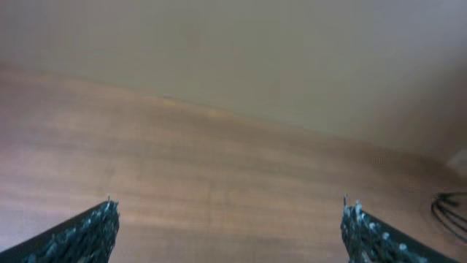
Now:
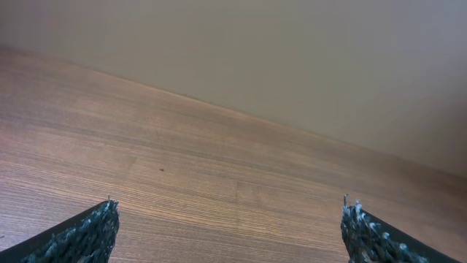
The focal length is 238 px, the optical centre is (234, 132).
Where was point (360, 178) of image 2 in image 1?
[325, 168]
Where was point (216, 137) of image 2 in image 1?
[191, 140]
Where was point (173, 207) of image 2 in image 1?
[151, 212]
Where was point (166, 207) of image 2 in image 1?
[145, 213]
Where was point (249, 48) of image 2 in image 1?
[221, 50]
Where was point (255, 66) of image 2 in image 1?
[227, 67]
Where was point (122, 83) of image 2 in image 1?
[99, 90]
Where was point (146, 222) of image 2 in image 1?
[127, 229]
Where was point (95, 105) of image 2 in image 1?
[74, 117]
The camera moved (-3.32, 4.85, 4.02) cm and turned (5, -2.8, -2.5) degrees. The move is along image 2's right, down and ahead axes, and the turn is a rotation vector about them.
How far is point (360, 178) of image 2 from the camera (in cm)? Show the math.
In image 1: (325, 168)
Lens distortion: small
Corrected for the turn = (325, 168) rotated by (-5, 2.8, 2.5) degrees = (338, 195)
Shift in x = 338 − 360 = -22 px
Pixels from centre = 338 − 234 = 104 px
Depth = (focal length × move right − pixels from centre × move ahead) / shift = (238 × (-3.32) − 104 × 4.02) / (-22) = (-790.16 − 418.08) / (-22) = -1208.24 / (-22) = 54.9 cm
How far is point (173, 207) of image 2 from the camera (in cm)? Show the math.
In image 1: (151, 212)
Lens distortion: small
Corrected for the turn = (151, 212) rotated by (-5, 2.8, 2.5) degrees = (157, 231)
Shift in y = 231 − 207 = 24 px
Pixels from centre = 231 − 132 = 99 px
Depth = (focal length × move down − pixels from centre × move ahead) / shift = (238 × 4.85 − 99 × 4.02) / 24 = (1154.3 − 397.98) / 24 = 756.32 / 24 = 31.5 cm
